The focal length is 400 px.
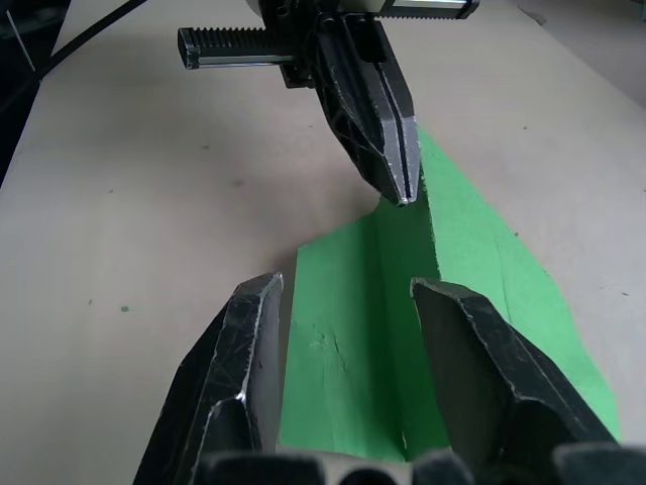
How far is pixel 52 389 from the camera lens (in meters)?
0.14

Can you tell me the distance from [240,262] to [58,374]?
0.259 feet

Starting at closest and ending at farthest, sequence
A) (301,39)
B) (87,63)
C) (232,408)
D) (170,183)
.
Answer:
(232,408), (301,39), (170,183), (87,63)

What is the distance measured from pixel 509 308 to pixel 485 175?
0.09m

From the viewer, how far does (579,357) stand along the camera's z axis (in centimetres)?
15.3

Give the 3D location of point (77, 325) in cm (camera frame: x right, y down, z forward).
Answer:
(-9.6, 3.4, 15.2)

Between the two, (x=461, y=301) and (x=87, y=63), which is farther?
(x=87, y=63)

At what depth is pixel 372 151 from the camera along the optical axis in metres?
0.14

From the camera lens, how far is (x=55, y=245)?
0.568 ft

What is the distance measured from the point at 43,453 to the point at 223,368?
0.341 ft

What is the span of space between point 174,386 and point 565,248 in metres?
0.19

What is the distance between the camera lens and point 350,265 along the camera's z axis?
17.3 centimetres

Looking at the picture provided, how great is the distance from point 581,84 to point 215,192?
0.28 m

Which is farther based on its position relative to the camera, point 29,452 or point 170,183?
point 170,183

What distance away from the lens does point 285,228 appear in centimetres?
19.2

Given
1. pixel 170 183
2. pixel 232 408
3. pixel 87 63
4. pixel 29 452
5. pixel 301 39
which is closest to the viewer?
pixel 232 408

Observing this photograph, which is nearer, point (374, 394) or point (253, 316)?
point (253, 316)

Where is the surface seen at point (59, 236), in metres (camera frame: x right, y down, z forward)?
(-0.119, -0.001, 0.176)

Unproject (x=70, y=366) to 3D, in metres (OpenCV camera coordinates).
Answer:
(-0.092, 0.046, 0.142)

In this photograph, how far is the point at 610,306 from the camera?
0.17m

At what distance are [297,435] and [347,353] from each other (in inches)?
1.25

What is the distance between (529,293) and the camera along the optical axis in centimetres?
16.5

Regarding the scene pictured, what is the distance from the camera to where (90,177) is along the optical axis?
0.655ft
